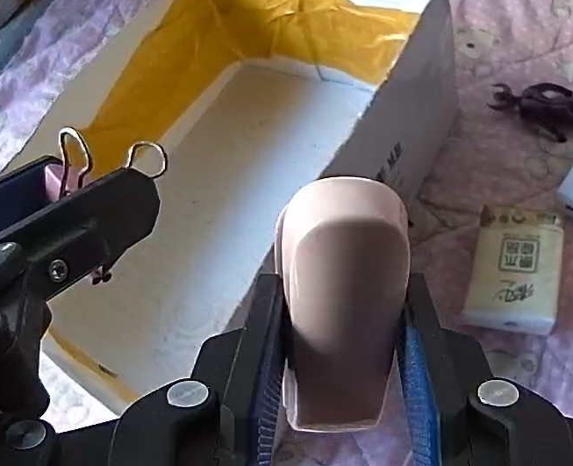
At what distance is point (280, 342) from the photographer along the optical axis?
111mm

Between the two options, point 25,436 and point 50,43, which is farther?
point 50,43

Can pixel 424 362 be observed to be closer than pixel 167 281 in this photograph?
Yes

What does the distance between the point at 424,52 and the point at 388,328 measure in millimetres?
239

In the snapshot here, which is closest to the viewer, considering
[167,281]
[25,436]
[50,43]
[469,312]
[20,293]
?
[25,436]

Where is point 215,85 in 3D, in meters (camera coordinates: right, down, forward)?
(-0.068, -0.136, 0.490)

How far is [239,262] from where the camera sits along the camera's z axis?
0.39 metres

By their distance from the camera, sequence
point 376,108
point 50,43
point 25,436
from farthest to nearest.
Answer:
point 50,43 → point 376,108 → point 25,436

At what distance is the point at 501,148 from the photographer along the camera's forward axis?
1.200ft

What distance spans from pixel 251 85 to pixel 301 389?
15.99 inches

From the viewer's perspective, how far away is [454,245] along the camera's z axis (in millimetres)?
340

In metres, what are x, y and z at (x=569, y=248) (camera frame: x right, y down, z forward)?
(0.177, 0.015, 0.310)

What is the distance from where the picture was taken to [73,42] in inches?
24.43

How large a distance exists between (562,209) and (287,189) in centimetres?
20.1

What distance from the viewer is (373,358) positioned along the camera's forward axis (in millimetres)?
112

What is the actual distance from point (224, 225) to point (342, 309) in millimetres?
309

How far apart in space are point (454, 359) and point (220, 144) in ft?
1.27

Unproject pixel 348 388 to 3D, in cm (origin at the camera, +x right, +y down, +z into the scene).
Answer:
(1.3, 3.5, 11.7)

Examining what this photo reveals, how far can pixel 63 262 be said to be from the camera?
0.362 feet

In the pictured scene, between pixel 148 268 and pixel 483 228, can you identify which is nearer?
pixel 483 228

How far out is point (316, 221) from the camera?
10.1 cm

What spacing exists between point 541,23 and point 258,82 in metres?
0.27

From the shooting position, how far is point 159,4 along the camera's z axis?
15.94 inches
